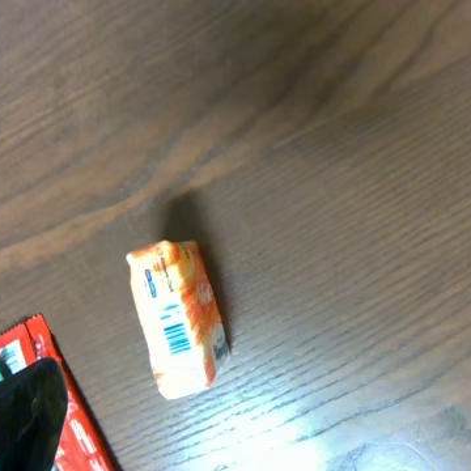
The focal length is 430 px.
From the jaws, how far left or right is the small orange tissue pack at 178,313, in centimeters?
Left: 4.4 cm
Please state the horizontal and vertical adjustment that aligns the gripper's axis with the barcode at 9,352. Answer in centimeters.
Left: 16.3 cm, down: 10.6 cm
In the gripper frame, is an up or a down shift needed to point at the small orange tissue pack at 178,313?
Down
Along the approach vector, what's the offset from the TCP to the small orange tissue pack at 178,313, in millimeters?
97 mm
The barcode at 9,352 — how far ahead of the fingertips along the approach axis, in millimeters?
136 mm
